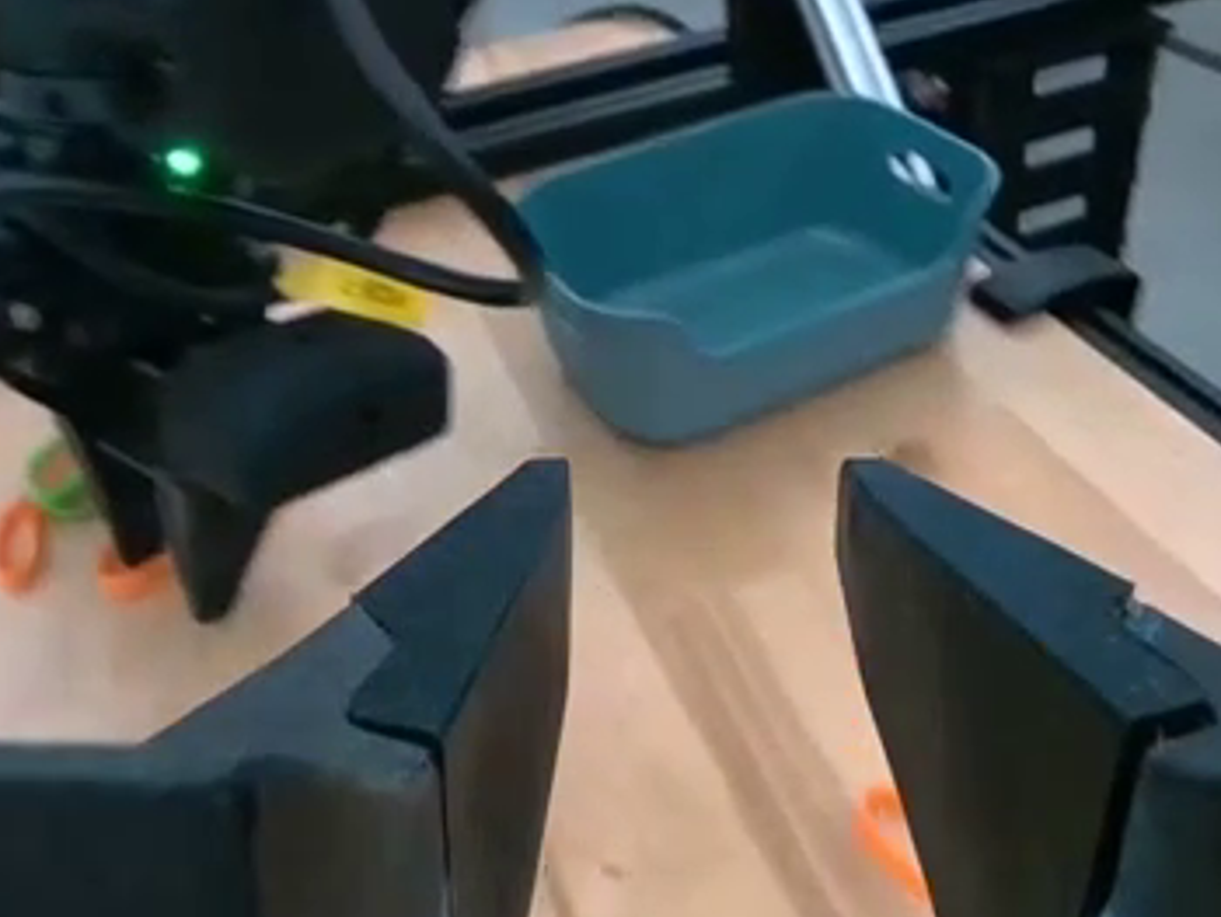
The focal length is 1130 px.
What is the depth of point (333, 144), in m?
0.219
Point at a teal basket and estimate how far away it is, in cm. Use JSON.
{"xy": [758, 245], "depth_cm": 44.7}
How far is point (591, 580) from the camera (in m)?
0.323
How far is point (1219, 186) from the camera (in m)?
1.994
